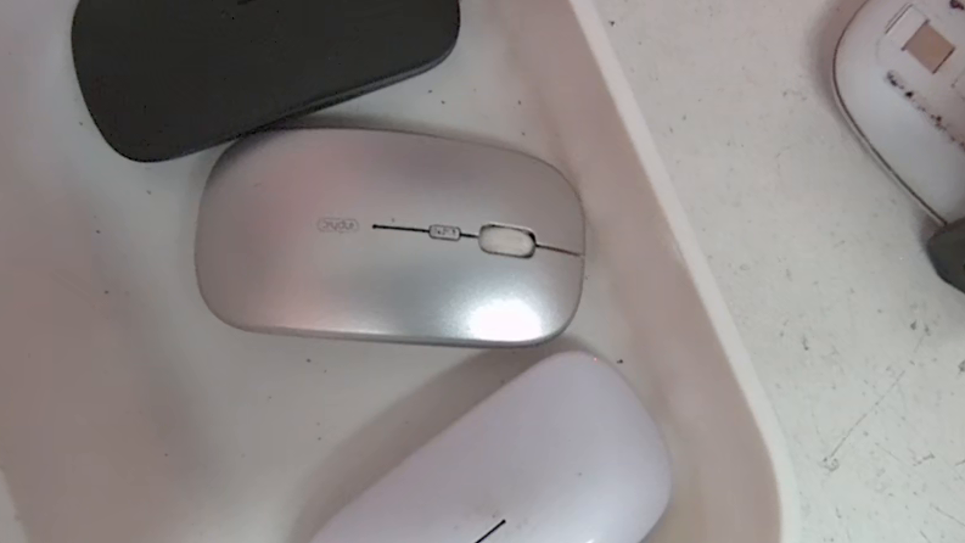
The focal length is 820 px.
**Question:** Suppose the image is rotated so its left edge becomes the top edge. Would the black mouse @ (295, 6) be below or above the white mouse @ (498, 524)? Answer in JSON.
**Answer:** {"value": "above"}

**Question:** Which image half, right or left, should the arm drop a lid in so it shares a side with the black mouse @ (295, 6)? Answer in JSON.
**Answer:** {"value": "left"}

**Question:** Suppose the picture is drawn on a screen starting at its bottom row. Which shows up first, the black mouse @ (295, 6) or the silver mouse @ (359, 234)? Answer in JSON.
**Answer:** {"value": "the silver mouse"}

